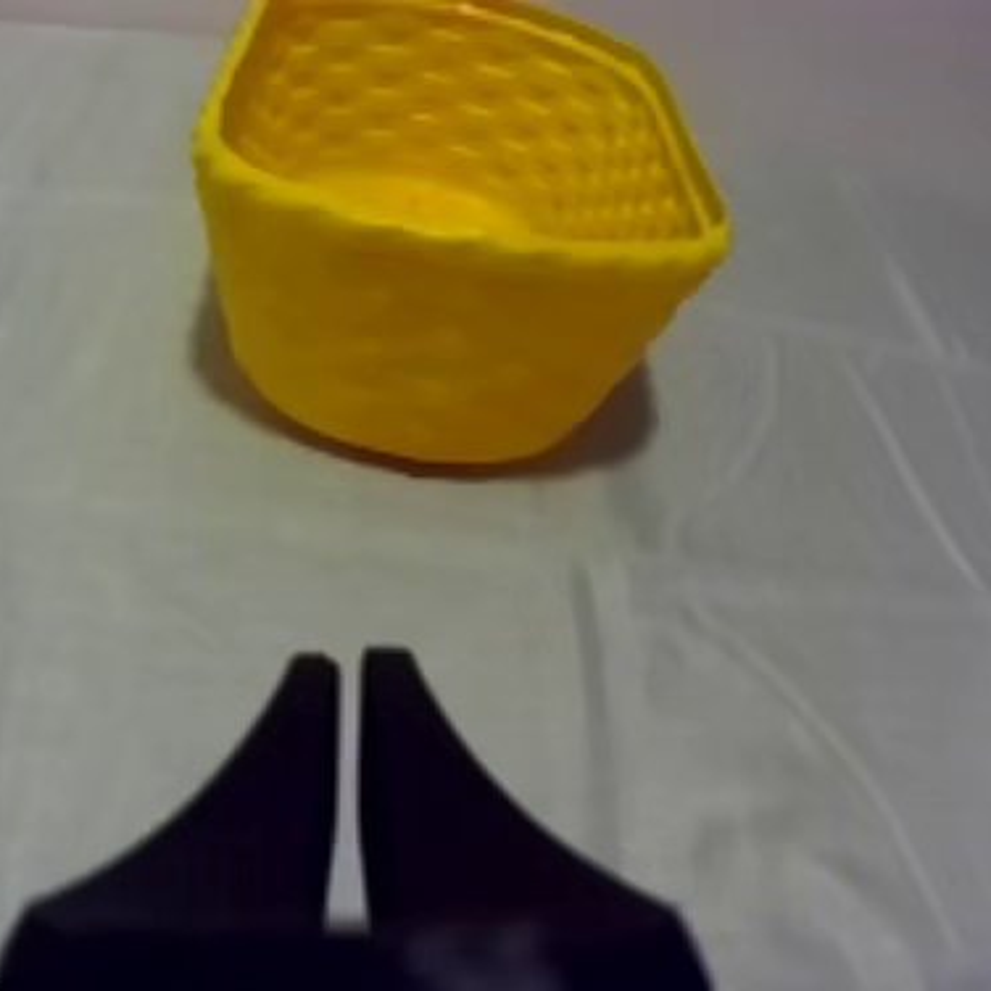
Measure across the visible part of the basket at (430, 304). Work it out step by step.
Physical span ≈ 16.8 cm
Edge pixels: (209, 231), (726, 231)
Span in pixels = 726 - 209 = 517 px
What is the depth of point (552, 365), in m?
0.326
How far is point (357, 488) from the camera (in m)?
0.356
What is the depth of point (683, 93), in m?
0.618
